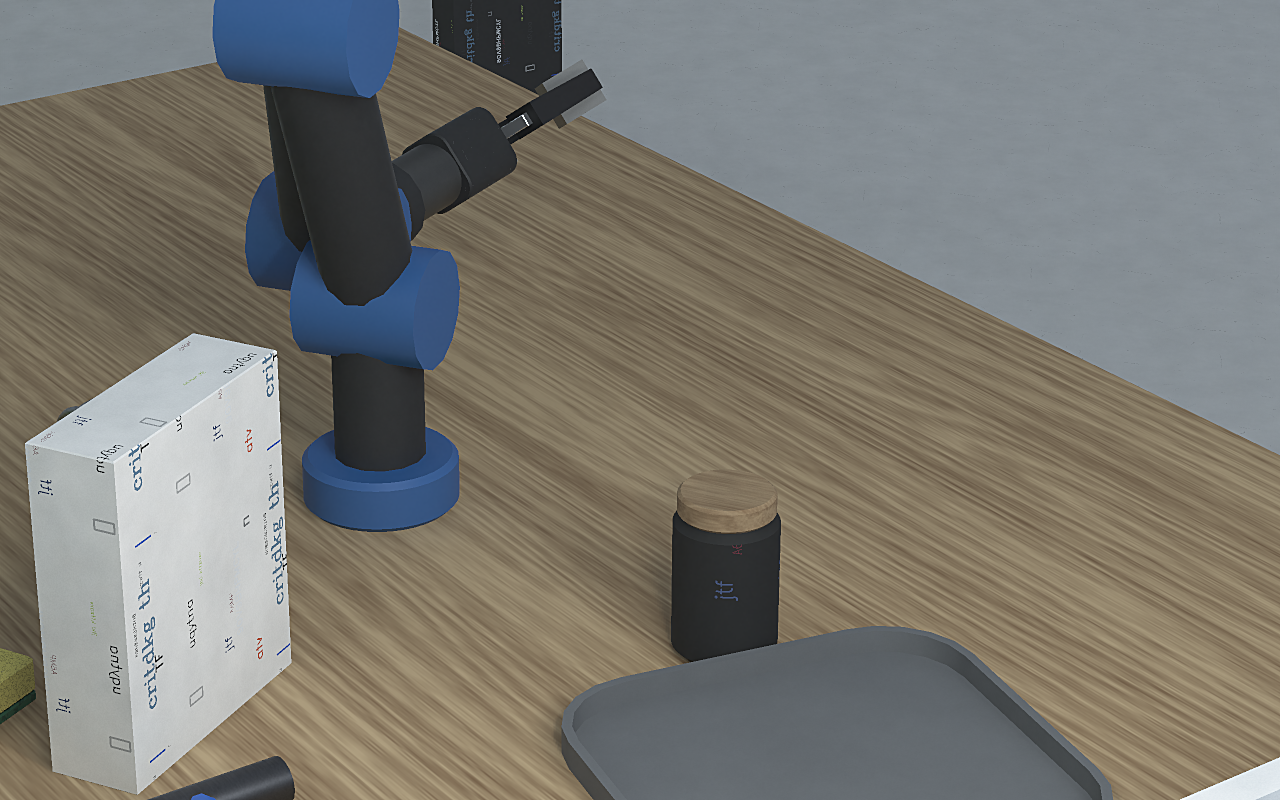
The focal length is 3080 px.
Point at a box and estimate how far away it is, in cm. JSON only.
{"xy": [160, 559], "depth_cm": 167.2}
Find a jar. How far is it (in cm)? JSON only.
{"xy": [725, 565], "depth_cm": 179.1}
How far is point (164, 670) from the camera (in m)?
1.698
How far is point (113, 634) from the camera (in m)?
1.658
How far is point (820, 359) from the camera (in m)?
2.243
